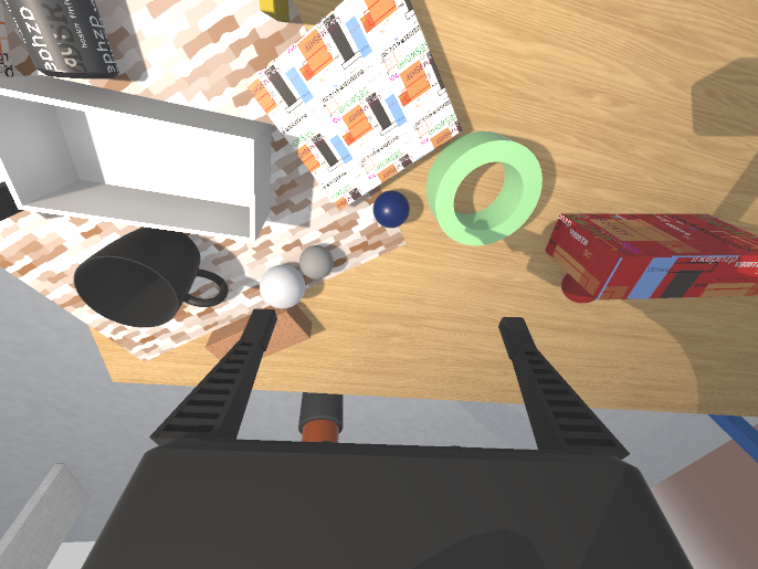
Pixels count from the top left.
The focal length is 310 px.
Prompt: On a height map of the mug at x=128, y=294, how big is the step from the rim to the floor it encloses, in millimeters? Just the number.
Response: 85

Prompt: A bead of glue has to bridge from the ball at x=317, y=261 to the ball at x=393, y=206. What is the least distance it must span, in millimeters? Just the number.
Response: 73

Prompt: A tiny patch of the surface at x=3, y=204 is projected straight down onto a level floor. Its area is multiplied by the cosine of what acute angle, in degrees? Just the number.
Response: 90

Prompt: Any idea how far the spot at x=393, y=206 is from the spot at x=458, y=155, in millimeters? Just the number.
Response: 82

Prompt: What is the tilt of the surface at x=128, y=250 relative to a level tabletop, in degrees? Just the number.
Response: 89

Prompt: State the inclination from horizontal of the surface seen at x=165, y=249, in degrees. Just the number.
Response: 86

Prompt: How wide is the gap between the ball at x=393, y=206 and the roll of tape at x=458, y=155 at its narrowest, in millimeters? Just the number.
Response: 24

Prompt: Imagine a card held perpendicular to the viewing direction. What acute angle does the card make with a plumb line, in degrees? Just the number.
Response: 54

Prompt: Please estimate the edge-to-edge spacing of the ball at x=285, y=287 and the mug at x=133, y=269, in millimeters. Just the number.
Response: 36

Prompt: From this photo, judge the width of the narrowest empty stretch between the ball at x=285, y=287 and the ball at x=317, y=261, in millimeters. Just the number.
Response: 6

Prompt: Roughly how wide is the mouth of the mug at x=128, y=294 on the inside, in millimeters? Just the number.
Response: 91

